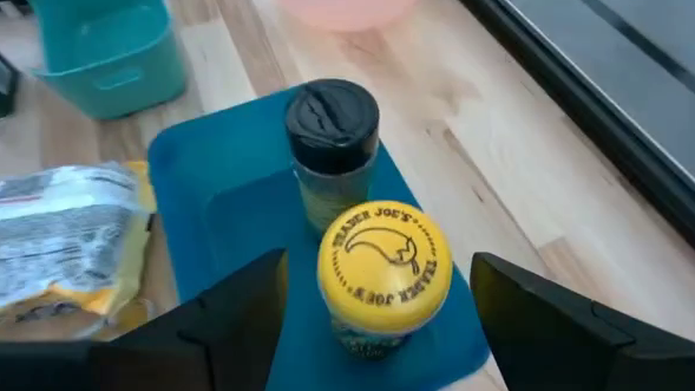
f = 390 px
<question>How much further along its pointing direction must the tool tip go to reach the level of the yellow lid (centimetres)?</question>
<answer>2.4 cm</answer>
<question>Along the gripper's pointing direction, how far is the fingertip plane from the blue tray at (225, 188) (centimetres)?</question>
<answer>17.1 cm</answer>
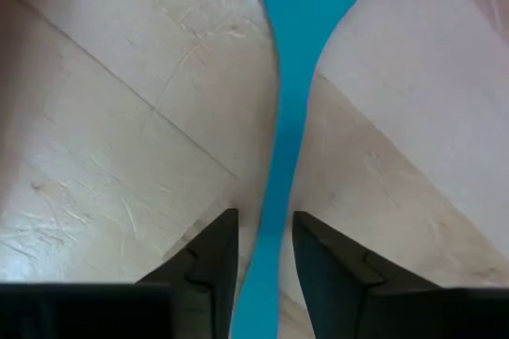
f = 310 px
<question>How much further along its pointing direction must the tool tip go to reach the level of the teal spoon (centimetres)?</question>
<answer>0.7 cm</answer>
